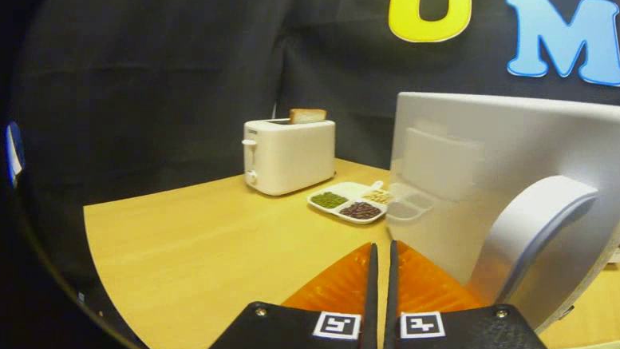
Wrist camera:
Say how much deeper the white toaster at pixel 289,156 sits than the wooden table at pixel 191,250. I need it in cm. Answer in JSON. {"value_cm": 17.1}
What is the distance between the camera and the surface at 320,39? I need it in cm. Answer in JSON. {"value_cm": 80.7}
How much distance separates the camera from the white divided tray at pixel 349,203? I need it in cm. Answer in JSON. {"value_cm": 49.1}
